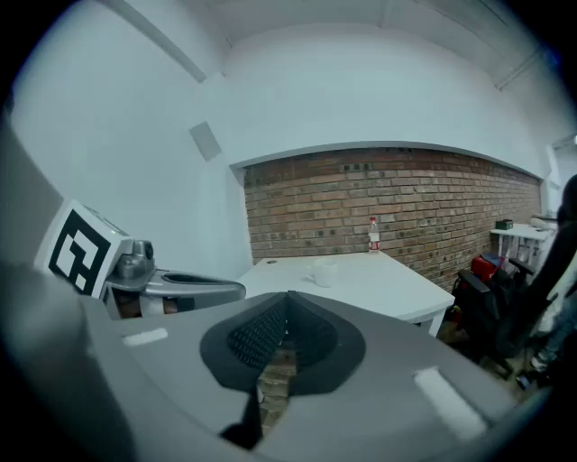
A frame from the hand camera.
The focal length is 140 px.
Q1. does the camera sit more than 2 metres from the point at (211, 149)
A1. nope

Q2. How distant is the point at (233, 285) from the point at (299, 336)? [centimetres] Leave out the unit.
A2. 8.6

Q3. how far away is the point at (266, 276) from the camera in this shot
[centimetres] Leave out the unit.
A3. 66.1

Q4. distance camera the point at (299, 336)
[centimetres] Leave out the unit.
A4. 8.5

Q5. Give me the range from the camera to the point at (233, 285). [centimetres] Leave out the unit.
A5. 13.5

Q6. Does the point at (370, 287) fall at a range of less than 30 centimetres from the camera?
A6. nope

